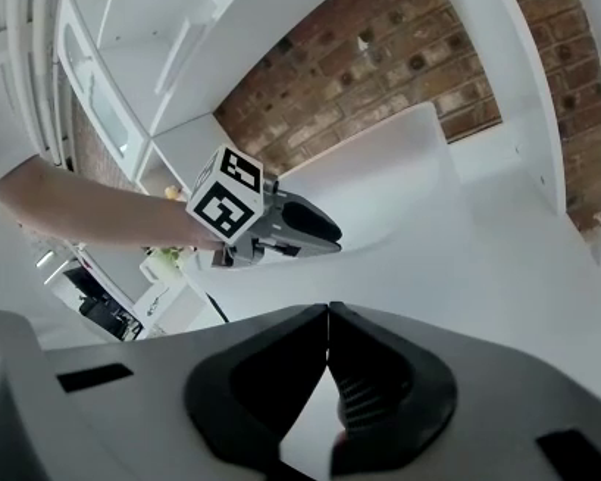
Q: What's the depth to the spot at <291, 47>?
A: Measured from the camera, the spot at <291, 47> is 0.454 m away.
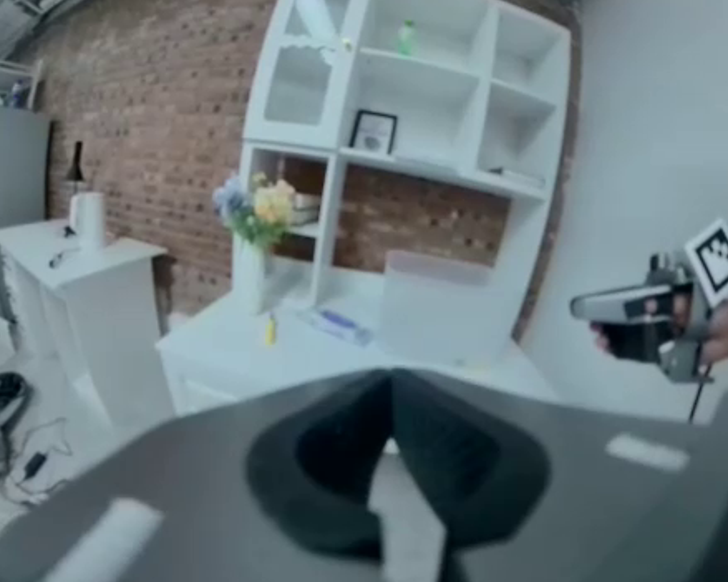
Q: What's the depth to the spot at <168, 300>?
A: Measured from the camera, the spot at <168, 300> is 1.270 m away.
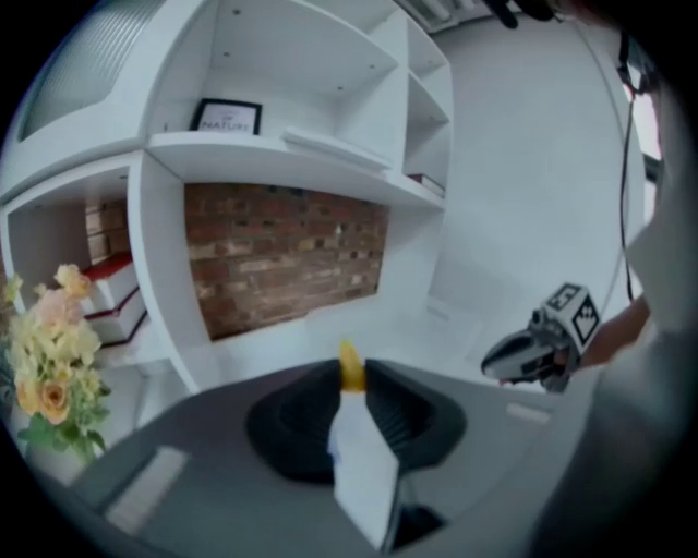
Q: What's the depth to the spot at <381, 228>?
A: Measured from the camera, the spot at <381, 228> is 0.756 m away.
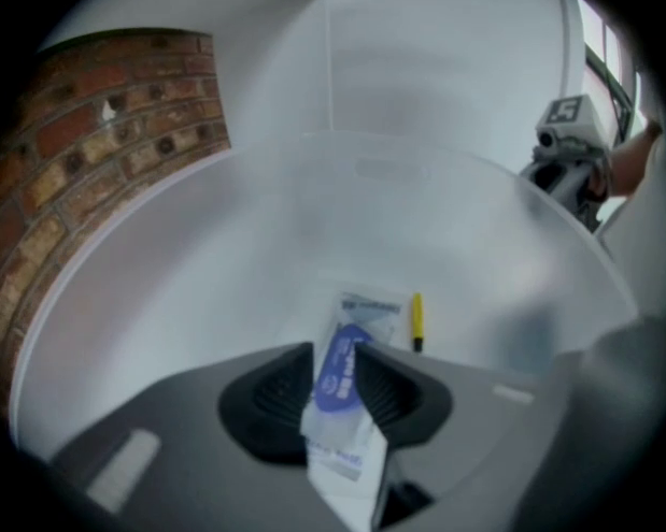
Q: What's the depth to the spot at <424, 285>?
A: Measured from the camera, the spot at <424, 285> is 0.269 m away.
